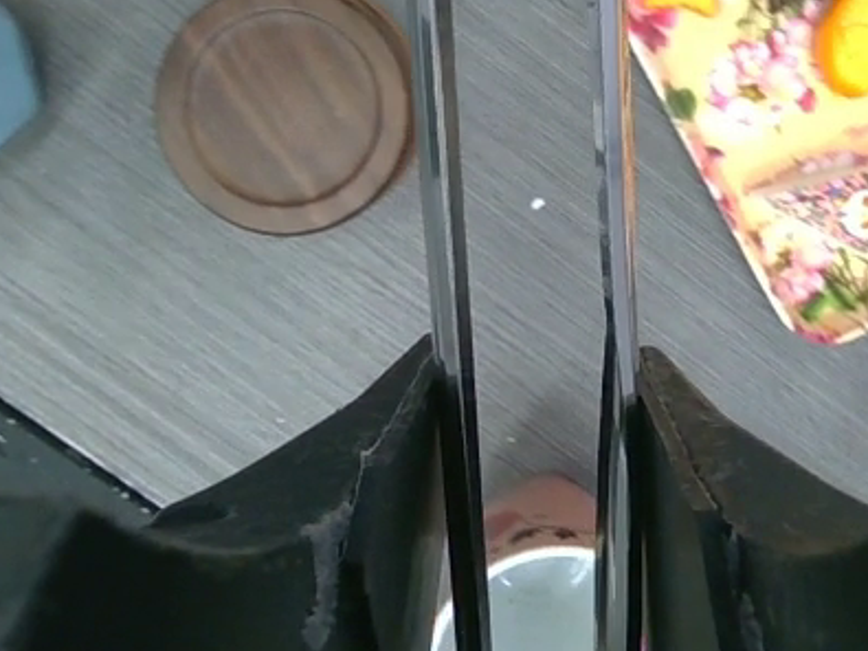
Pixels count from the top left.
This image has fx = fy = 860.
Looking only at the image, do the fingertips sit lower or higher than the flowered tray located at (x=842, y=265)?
lower
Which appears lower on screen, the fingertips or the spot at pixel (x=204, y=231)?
the fingertips
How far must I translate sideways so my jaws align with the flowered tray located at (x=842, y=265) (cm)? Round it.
12 cm right
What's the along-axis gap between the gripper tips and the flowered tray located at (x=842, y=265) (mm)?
about 142 mm
